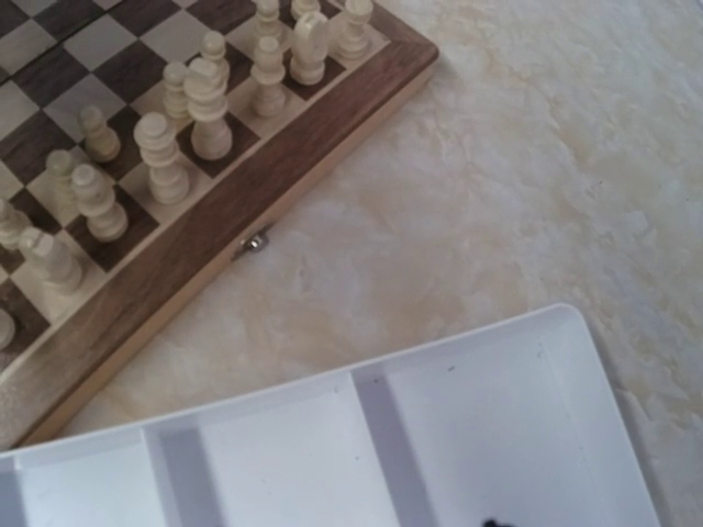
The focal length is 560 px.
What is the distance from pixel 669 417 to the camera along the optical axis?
0.257 metres

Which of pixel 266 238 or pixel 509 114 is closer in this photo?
pixel 266 238

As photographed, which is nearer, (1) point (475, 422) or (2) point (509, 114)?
(1) point (475, 422)

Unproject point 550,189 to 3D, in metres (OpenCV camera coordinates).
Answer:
(0.113, -0.041, 0.296)

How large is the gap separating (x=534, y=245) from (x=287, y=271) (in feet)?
0.418

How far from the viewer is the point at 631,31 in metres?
0.362

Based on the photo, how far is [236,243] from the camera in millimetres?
240

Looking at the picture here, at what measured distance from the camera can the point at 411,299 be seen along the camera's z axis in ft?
0.855

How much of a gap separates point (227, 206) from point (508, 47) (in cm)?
21.2

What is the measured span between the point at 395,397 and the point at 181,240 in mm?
114

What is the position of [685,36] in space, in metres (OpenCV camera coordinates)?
(0.260, -0.174, 0.372)

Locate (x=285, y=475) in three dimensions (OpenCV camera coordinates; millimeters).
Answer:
(-25, 87, 222)

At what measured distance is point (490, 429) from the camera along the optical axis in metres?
0.241

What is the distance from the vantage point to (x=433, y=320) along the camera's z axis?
25.9cm

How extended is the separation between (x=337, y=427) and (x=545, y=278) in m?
0.129

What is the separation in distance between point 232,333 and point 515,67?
233 millimetres

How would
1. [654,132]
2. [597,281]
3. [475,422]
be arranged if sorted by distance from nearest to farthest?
[475,422], [597,281], [654,132]

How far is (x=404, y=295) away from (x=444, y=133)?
0.098 metres

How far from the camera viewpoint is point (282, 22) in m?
0.281

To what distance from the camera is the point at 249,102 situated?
10.24 inches

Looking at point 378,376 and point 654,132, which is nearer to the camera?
point 378,376

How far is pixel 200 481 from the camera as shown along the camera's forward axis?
8.50 inches

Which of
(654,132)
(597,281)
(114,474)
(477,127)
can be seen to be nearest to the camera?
(114,474)
